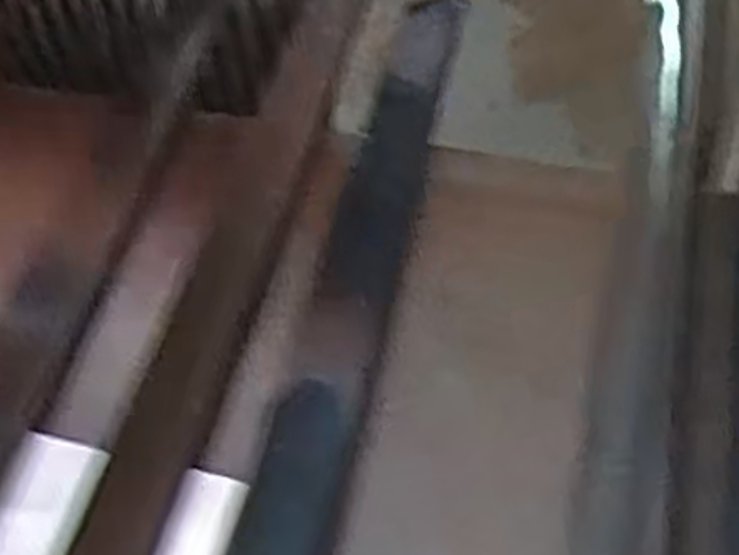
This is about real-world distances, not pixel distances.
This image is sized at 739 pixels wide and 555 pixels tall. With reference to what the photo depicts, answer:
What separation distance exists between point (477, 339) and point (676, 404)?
3.68 inches

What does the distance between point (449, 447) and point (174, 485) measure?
11.9cm

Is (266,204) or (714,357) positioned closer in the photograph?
(714,357)

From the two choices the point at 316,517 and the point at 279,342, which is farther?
the point at 279,342

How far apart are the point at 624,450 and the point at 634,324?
0.217ft

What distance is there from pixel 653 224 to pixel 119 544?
289 mm

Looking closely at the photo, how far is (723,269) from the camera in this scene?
0.53 meters

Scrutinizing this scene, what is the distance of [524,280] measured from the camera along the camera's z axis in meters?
0.55

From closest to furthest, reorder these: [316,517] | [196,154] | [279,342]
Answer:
[316,517]
[279,342]
[196,154]

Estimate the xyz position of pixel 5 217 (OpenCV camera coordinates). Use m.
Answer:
(-0.177, -0.029, 0.565)

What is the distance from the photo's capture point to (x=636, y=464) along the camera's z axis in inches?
19.23

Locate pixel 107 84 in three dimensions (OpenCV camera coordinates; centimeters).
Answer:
(-19.2, -14.2, 84.9)

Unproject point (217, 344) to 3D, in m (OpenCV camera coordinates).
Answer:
(-0.069, 0.030, 0.523)

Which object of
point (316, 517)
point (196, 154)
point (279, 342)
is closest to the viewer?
point (316, 517)

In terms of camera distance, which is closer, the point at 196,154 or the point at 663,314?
the point at 663,314

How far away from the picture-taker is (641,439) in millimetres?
494

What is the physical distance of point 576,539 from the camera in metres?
0.48

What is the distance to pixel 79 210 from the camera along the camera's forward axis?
575 millimetres

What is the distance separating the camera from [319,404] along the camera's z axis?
51.0 cm

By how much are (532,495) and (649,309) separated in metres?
0.11

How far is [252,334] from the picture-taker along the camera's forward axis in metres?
0.53

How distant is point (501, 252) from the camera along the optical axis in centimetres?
56.1

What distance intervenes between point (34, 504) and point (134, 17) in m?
0.42
